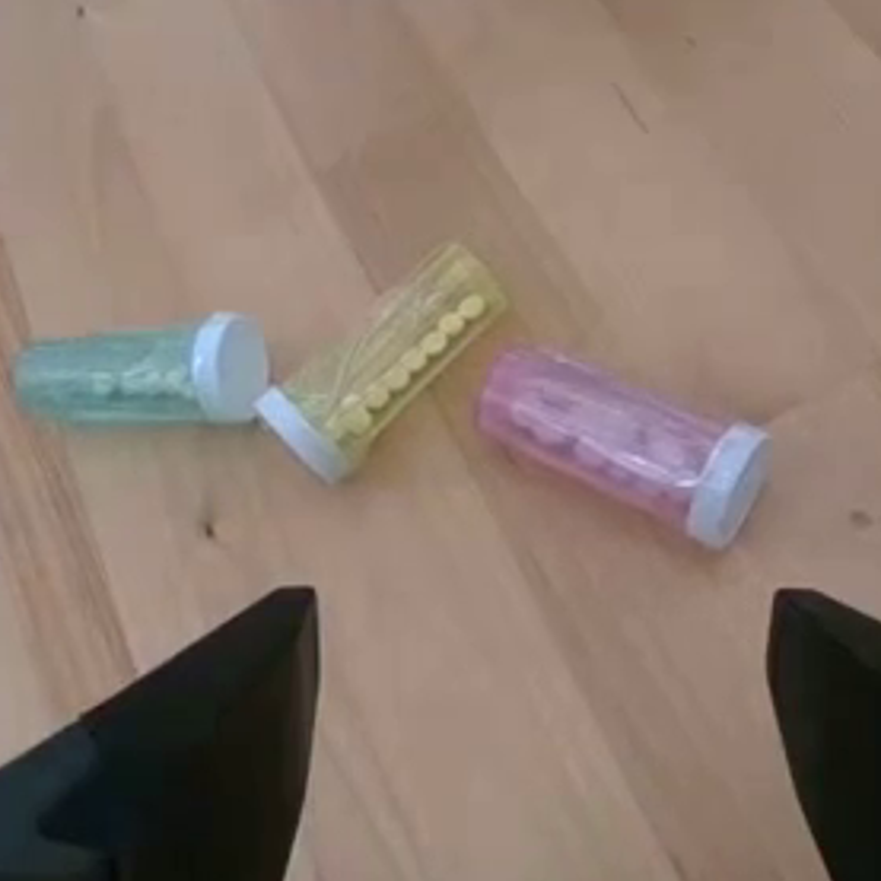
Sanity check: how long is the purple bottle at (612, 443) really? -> About 6 centimetres.
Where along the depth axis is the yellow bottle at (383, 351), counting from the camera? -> Estimated at 25 centimetres.
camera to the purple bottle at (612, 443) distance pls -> 22 centimetres.
